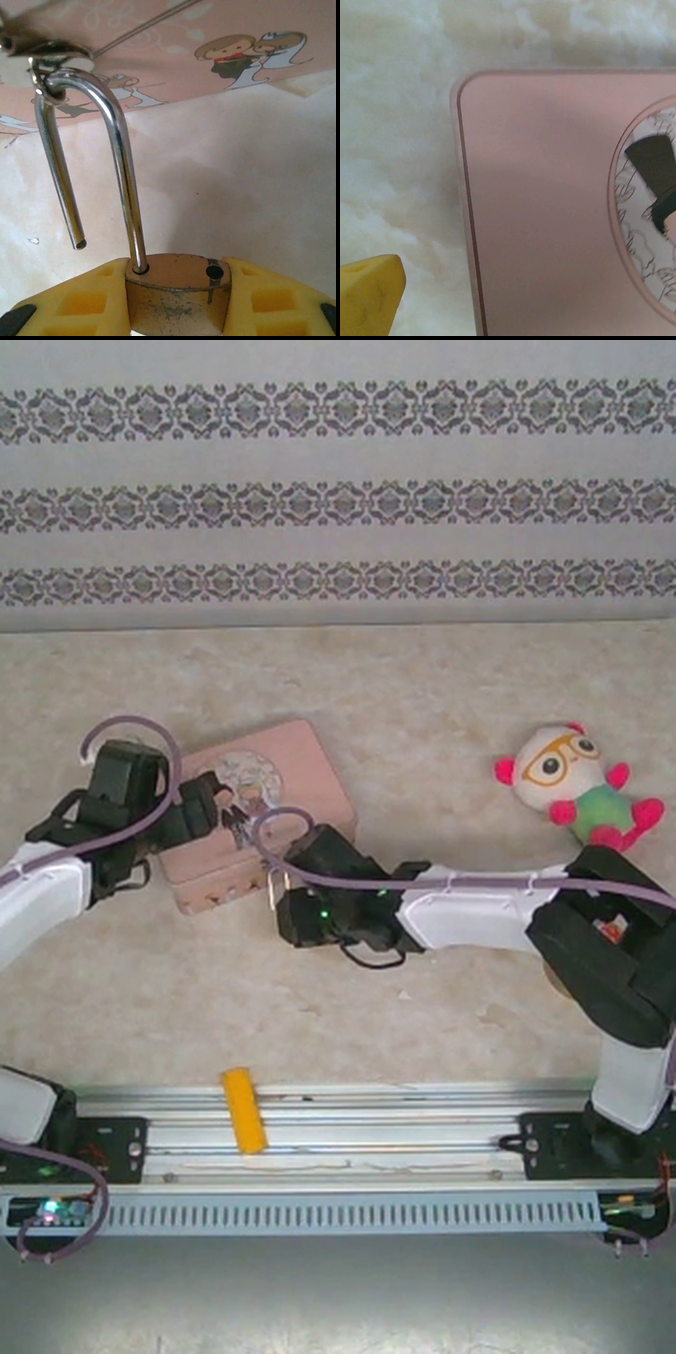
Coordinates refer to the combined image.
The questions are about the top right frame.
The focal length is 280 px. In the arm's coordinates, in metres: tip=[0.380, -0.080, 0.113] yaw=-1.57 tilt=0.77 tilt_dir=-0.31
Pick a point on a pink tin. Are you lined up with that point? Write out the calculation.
Pink tin: at (544, 175)
Spot straight below the gripper: (531, 267)
Error right in the image ≈ 0.005 m
Error up in the image ≈ 0.037 m
Image right, in the arm's axes = (cos(yaw), sin(yaw)) = (cos(-1.57), sin(-1.57)) = (0.001, -1.000)
Image up, in the arm's axes = (-sin(yaw), cos(yaw)) = (1.000, 0.001)
Move = error right × image right + error up × image up = 0.005 × (0.001, -1.000) + 0.037 × (1.000, 0.001) = (0.037, -0.005) m
New position = tip + move = (0.380, -0.080) + (0.037, -0.005) = (0.417, -0.085) m
Distance to move = √(0.037² + (-0.005)²) = 0.037 m
Lined up (within 0.02 m)? 0.037 ≥ 0.02, so no
